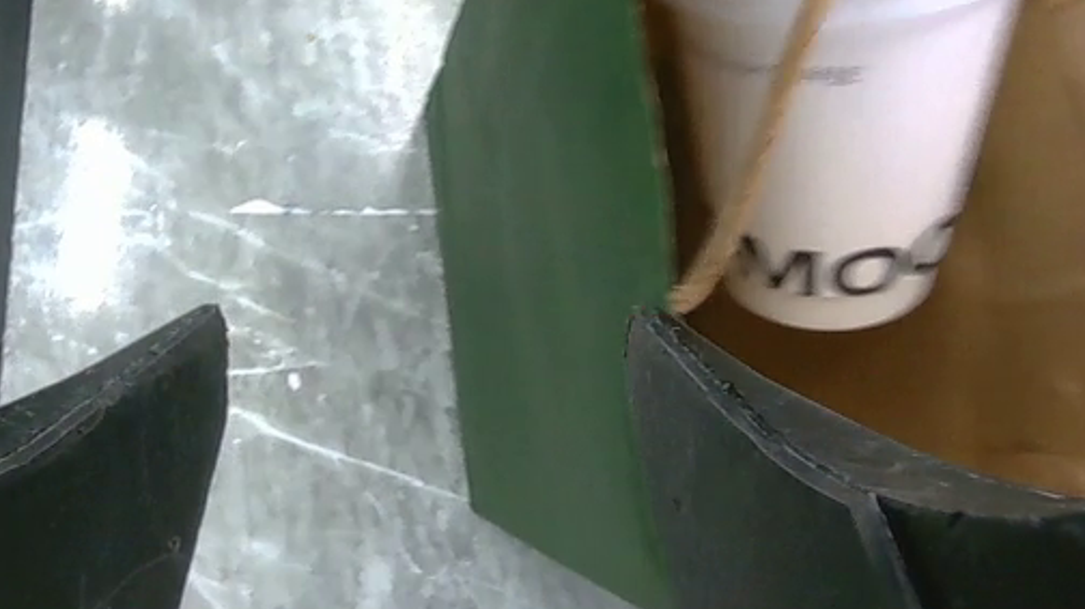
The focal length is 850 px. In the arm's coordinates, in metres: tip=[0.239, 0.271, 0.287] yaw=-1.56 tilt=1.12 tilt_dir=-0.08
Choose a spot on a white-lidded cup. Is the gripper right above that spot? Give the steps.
White-lidded cup: pixel (872, 162)
Spot straight below the gripper: (343, 391)
Offset right in the image: about 0.113 m
Offset up in the image: about 0.046 m
Image right, in the arm's axes = (cos(yaw), sin(yaw)) = (cos(-1.56), sin(-1.56)) = (0.011, -1.000)
Image up, in the arm's axes = (-sin(yaw), cos(yaw)) = (1.000, 0.011)
Move = offset right * image right + offset up * image up = 0.113 * (0.011, -1.000) + 0.046 * (1.000, 0.011) = (0.047, -0.112) m
Goal = tip + move = (0.239, 0.271) + (0.047, -0.112) = (0.286, 0.159) m
Distance to move = sqrt(0.047^2 + (-0.112)^2) = 0.121 m
Lined up (within 0.02 m)? 0.121 >= 0.02, so no
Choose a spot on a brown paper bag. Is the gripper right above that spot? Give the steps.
Brown paper bag: pixel (1002, 377)
Spot straight below the gripper: (343, 391)
Offset right in the image: about 0.170 m
Offset up in the image: about -0.004 m
Image right, in the arm's axes = (cos(yaw), sin(yaw)) = (cos(-1.56), sin(-1.56)) = (0.011, -1.000)
Image up, in the arm's axes = (-sin(yaw), cos(yaw)) = (1.000, 0.011)
Move = offset right * image right + offset up * image up = 0.170 * (0.011, -1.000) + (-0.004) * (1.000, 0.011) = (-0.002, -0.170) m
Goal = tip + move = (0.239, 0.271) + (-0.002, -0.170) = (0.237, 0.101) m
Distance to move = sqrt((-0.002)^2 + (-0.170)^2) = 0.170 m
Lined up (within 0.02 m)? 0.170 >= 0.02, so no
